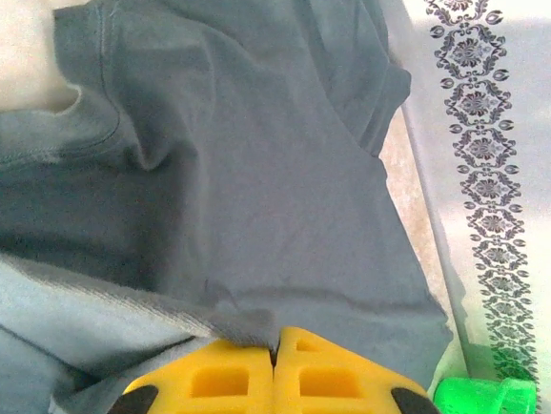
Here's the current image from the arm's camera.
dist the spot at pixel 259,299 to the spot at pixel 544,321? I need it in millimetres. Digits only.
Answer: 497
How distant is the spot at pixel 190,359 from the spot at pixel 288,377? I need it in millimetres. Digits only.
Answer: 20
hey which is further back, the spot at pixel 544,321 or the spot at pixel 190,359
Answer: spot at pixel 544,321
The spot at pixel 279,311 further away than the spot at pixel 288,377? Yes or no?
Answer: Yes.
